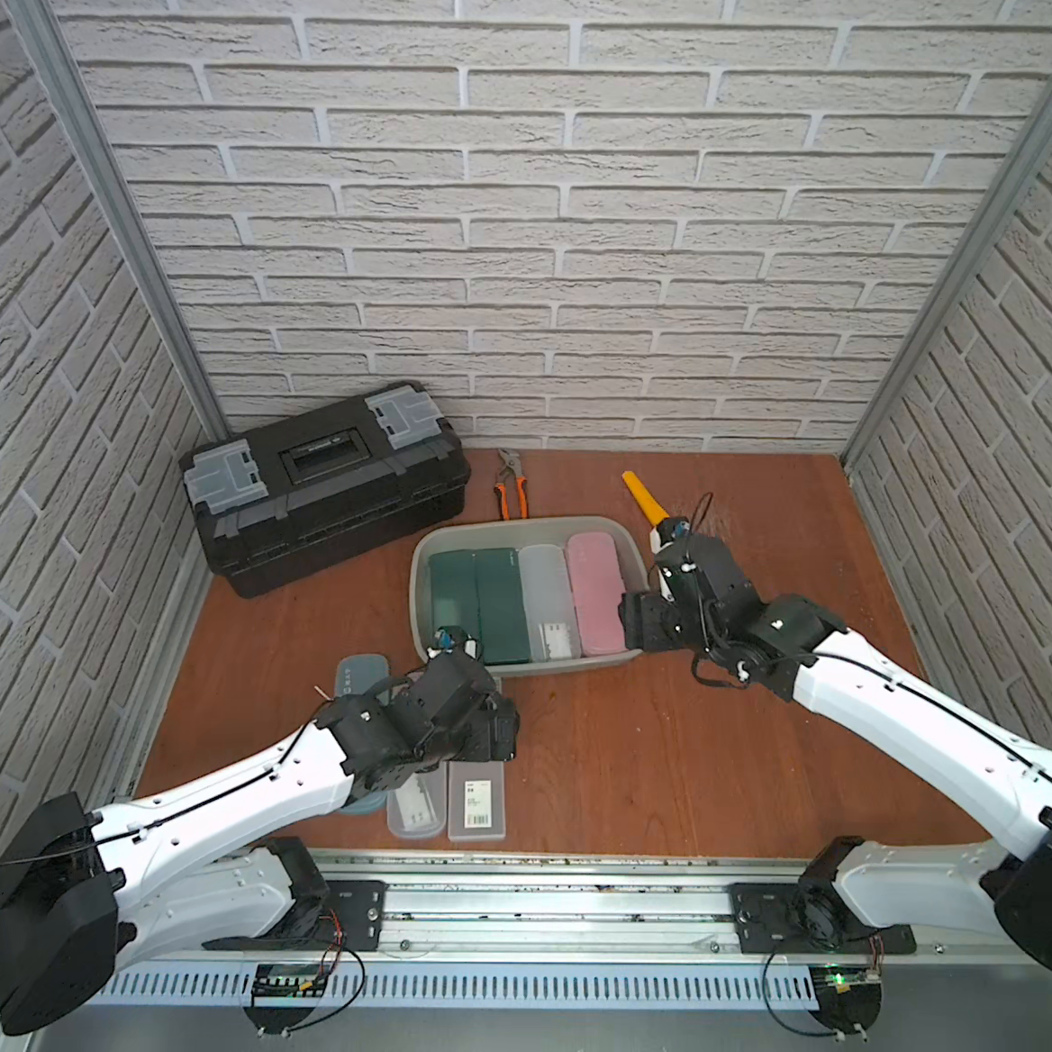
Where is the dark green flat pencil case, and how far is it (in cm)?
(502, 621), 97.9 cm
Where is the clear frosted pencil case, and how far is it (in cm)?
(548, 619), 99.9 cm
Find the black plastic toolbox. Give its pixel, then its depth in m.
(281, 507), 0.930 m
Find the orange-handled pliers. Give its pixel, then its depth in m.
(511, 472), 1.199 m
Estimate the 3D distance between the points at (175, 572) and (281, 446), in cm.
30.8
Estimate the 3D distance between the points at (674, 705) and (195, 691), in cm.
69.0
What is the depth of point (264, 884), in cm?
61.3
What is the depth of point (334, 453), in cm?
99.7
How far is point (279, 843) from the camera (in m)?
0.669
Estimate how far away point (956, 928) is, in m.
0.538
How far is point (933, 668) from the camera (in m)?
1.019
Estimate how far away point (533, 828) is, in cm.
82.5
